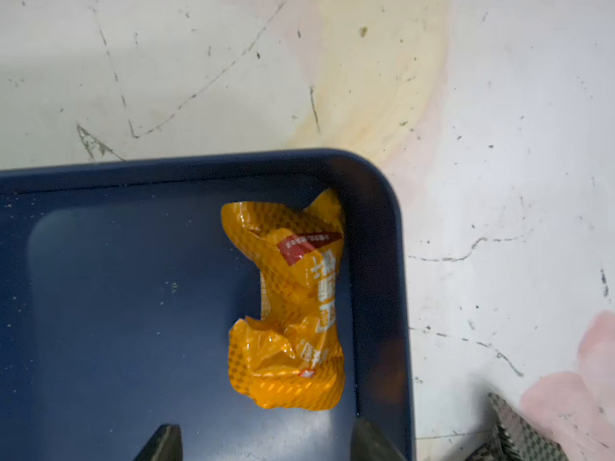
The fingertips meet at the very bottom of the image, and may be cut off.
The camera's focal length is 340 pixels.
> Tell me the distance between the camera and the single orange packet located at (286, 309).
Around 14.3cm
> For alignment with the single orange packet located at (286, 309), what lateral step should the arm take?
0.9cm right
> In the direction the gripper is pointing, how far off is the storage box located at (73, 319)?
Around 5.8cm
